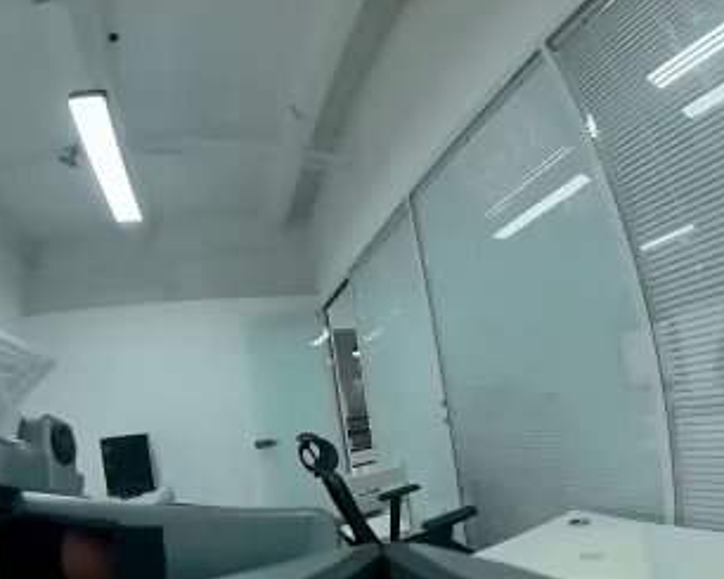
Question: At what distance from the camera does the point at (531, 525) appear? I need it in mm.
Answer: roughly 1115 mm

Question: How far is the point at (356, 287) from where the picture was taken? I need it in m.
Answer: roughly 2.912 m

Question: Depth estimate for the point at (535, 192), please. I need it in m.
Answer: roughly 1.236 m

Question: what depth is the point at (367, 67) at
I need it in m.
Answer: roughly 2.569 m

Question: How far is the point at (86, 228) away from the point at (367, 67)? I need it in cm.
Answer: roughly 313.8 cm

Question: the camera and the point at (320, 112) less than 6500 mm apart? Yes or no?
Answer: yes

